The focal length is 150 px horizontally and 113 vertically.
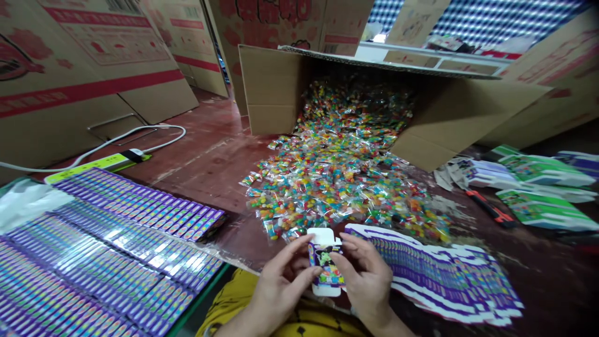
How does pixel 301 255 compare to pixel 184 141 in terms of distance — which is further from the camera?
pixel 184 141

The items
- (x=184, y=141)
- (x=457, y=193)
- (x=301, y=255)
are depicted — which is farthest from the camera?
(x=184, y=141)

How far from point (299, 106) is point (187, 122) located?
535 mm

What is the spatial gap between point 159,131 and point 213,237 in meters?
0.628

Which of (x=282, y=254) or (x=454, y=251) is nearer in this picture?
(x=282, y=254)

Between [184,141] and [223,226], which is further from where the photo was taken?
[184,141]

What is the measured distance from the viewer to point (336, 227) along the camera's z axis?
360 millimetres

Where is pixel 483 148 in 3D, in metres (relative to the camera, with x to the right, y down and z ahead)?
(0.871, -0.123, 0.707)

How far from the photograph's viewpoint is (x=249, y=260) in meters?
0.300

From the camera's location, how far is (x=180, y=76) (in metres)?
0.650

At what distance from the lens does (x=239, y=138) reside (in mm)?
613

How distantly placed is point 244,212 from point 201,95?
1.045m

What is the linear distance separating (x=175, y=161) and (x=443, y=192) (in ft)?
2.997

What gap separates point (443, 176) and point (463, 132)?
0.822ft

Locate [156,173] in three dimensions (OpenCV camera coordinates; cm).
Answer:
(-44.6, 2.3, 44.6)

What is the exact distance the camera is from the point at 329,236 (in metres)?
0.247

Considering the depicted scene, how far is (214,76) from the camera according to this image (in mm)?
810

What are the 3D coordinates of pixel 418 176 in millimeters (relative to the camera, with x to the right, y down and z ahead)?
(428, 44, 544)

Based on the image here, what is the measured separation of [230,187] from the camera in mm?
428

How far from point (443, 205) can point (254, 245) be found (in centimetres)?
56.8

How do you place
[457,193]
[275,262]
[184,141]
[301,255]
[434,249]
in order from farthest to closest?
1. [184,141]
2. [457,193]
3. [434,249]
4. [301,255]
5. [275,262]

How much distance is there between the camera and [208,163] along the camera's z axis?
493mm

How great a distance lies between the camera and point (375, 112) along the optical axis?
0.538 meters
